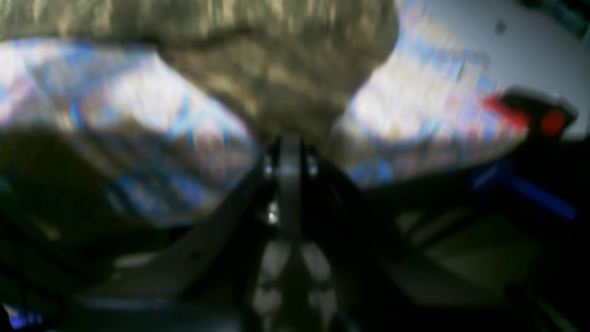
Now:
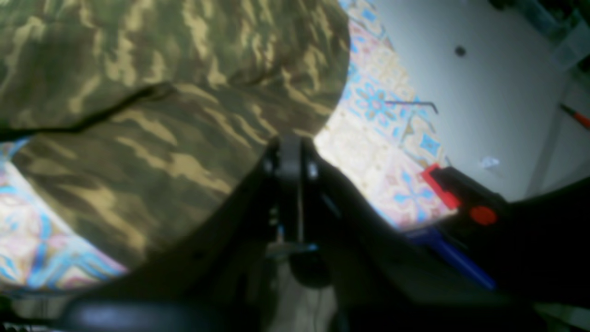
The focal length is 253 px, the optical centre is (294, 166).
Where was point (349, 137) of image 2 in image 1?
[409, 69]
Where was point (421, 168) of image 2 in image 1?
[482, 96]
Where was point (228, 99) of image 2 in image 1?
[306, 40]
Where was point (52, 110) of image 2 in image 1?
[186, 36]
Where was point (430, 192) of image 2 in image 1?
[495, 113]
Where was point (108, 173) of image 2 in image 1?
[225, 70]
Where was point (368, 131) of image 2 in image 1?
[425, 69]
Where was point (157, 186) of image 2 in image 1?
[260, 81]
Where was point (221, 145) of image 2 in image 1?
[304, 65]
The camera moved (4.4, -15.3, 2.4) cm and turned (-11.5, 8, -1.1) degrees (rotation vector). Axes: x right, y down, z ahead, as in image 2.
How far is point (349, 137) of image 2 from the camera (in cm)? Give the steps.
Same point in image 1: (409, 69)
Lens distortion: small
With the camera's turn undone = (409, 69) rotated by (11.5, -8, 1.1) degrees = (380, 15)
Shift in y = 15 - 137 = -122 px
Pixels from centre = 15 - 166 = -151 px
Depth = (focal length * move down - pixels from centre * move ahead) / shift = (253 * (-15.3) - (-151) * 2.4) / (-122) = (-3870.9 - (-362.4)) / (-122) = -3508.5 / (-122) = 28.8 cm
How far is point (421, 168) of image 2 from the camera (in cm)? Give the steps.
Same point in image 1: (482, 96)
Lens distortion: small
With the camera's turn undone = (482, 96) rotated by (11.5, -8, 1.1) degrees = (445, 50)
Shift in y = 50 - 168 = -118 px
Pixels from centre = 50 - 166 = -116 px
Depth = (focal length * move down - pixels from centre * move ahead) / shift = (253 * (-15.3) - (-116) * 2.4) / (-118) = (-3870.9 - (-278.4)) / (-118) = -3592.5 / (-118) = 30.4 cm
